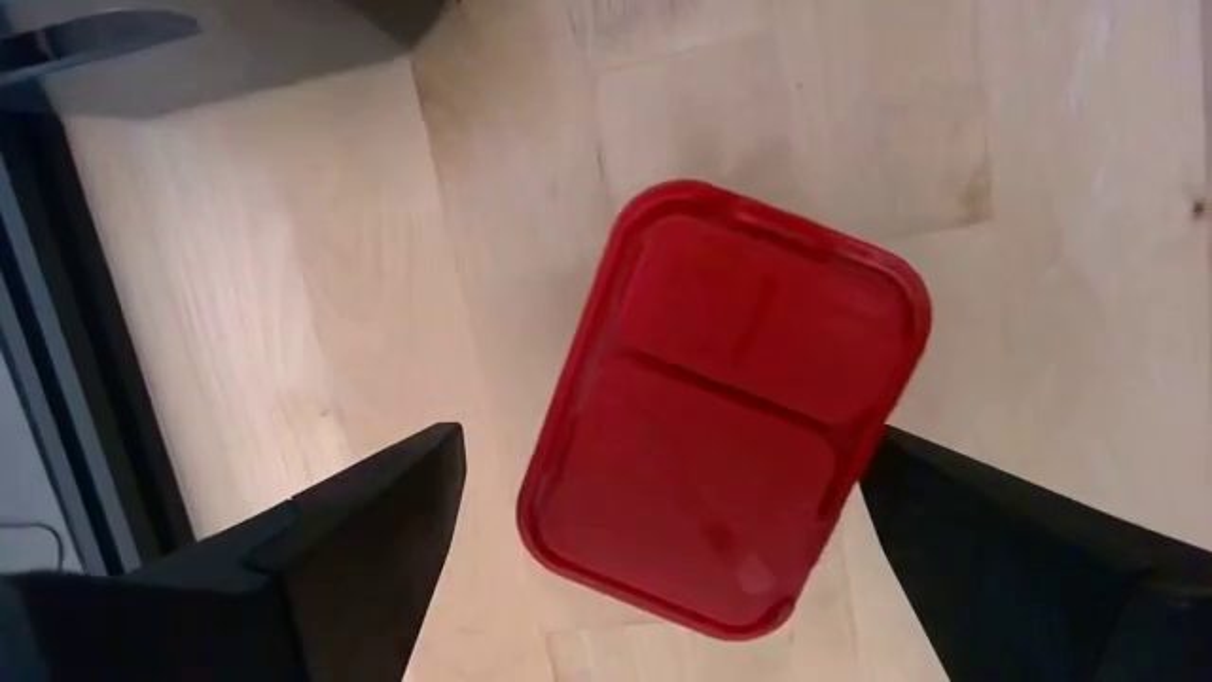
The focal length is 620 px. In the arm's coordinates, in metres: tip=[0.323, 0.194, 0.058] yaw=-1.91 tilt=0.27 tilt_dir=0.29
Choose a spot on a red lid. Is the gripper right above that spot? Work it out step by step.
Red lid: pixel (730, 410)
Where the gripper would land: (667, 454)
Gap right in the image: about 0.011 m
Gap up in the image: about 0.011 m
Image right, in the arm's axes = (cos(yaw), sin(yaw)) = (cos(-1.91), sin(-1.91)) = (-0.333, -0.943)
Image up, in the arm's axes = (-sin(yaw), cos(yaw)) = (0.943, -0.333)
Move = gap right * image right + gap up * image up = 0.011 * (-0.333, -0.943) + 0.011 * (0.943, -0.333) = (0.007, -0.014) m
New position = tip + move = (0.323, 0.194) + (0.007, -0.014) = (0.330, 0.180) m
Distance to move = sqrt(0.007^2 + (-0.014)^2) = 0.016 m
Lined up (within 0.02 m)? 0.016 < 0.02, so yes
